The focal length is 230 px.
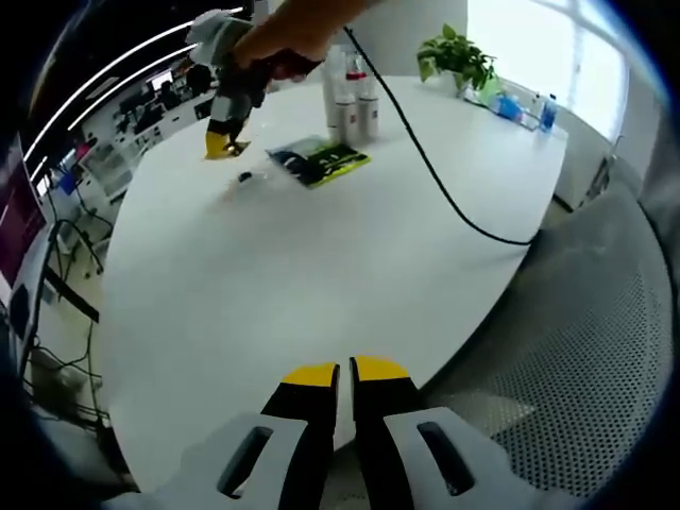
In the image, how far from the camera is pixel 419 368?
149mm

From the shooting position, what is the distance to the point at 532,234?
0.735ft

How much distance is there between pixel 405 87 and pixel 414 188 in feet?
2.845

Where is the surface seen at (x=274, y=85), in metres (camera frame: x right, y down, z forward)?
(-0.830, -2.028, 2.042)

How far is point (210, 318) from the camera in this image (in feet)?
0.590

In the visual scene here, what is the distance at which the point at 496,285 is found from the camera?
0.610 ft

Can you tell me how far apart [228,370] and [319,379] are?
11.7 centimetres

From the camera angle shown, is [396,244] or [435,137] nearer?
[396,244]

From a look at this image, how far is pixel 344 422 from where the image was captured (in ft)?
0.417

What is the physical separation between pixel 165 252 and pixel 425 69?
50.59 inches

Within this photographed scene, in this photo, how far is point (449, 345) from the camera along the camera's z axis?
0.156 meters

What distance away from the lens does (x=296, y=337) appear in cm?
17.0

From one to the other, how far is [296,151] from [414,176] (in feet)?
0.659

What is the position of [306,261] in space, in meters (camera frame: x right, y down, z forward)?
(-0.036, 0.006, 0.215)

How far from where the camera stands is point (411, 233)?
0.232 metres

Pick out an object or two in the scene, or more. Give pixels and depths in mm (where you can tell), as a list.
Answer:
- white table (298,287): 198 mm
- grey mesh chair (595,351)
- potted plant (457,55)
- green-and-black packet (321,163): 322 mm
- black cable (425,159)

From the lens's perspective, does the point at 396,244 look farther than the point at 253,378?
Yes
